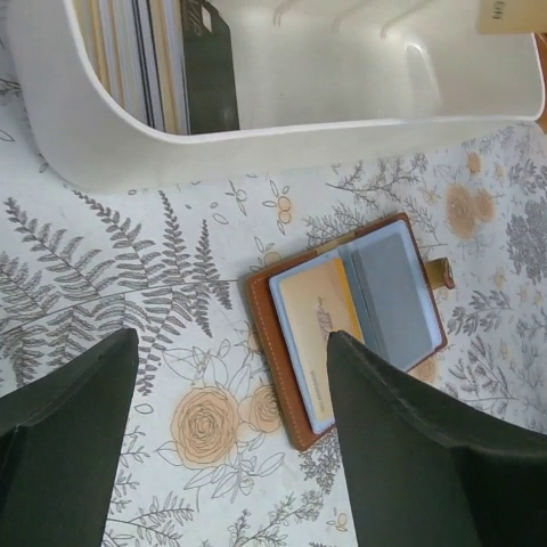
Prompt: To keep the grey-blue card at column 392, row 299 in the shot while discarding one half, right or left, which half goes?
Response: Left

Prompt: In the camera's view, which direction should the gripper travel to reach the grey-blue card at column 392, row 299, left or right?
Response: Right

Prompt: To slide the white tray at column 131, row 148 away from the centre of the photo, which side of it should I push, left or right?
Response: Right

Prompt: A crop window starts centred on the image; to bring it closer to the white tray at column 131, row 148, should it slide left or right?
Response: Left

